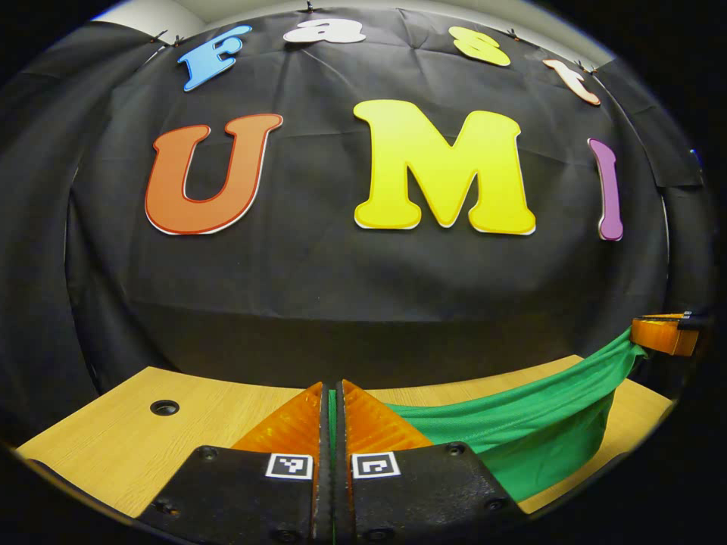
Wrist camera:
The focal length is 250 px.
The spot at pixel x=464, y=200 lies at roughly 37.5 cm from the camera.
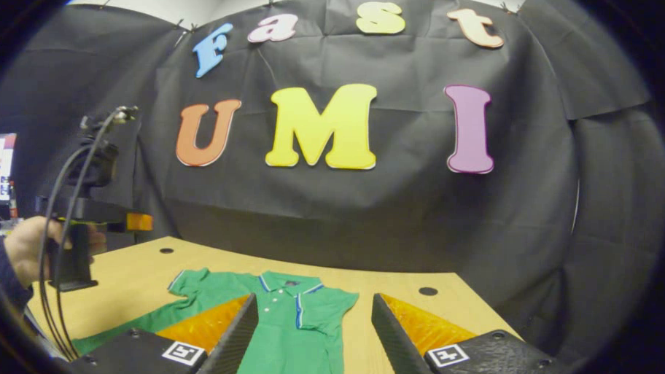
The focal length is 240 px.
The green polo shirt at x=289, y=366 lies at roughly 25.5 cm from the camera.
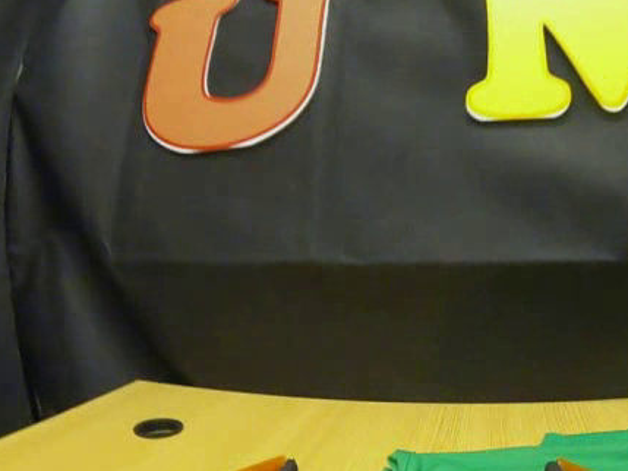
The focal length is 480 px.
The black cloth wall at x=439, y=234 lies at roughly 42.1 cm from the camera.
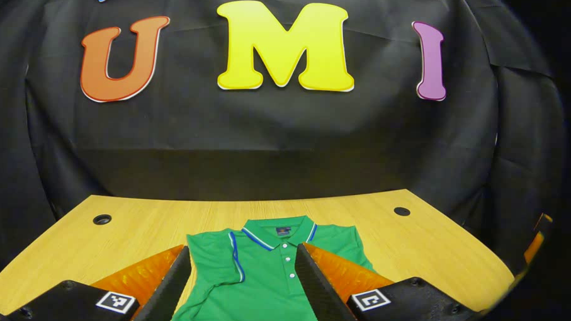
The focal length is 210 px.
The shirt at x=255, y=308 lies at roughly 22.4 cm from the camera.
